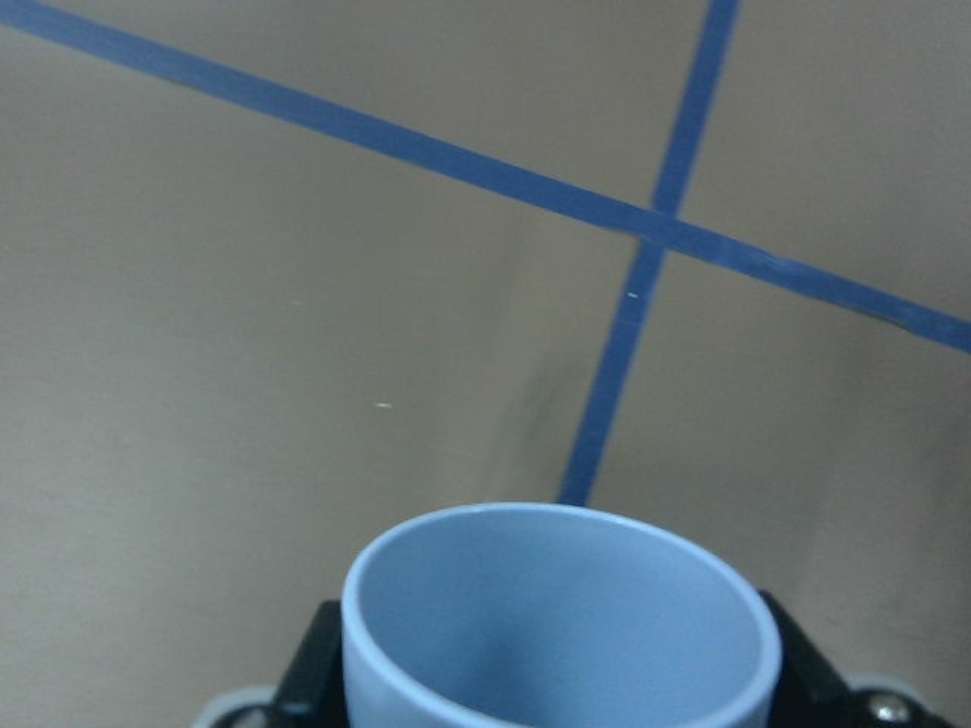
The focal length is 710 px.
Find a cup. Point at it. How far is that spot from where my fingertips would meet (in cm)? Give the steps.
Where the fingertips would meet: at (541, 620), depth ≈ 16.0 cm
Cup: at (493, 615), depth ≈ 16.3 cm
Ahead = object depth - fingertip depth = 16.3 - 16.0 = 0.3 cm
Right of the fingertips ≈ -1.1 cm
Down from the fingertips ≈ 0.0 cm
Total distance = √(ahead² + right² + down²) = √(0.3² + (-1.1)² + 0.0²) = 1.1 cm
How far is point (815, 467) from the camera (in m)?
0.230
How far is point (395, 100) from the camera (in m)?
0.221
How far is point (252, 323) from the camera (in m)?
0.218
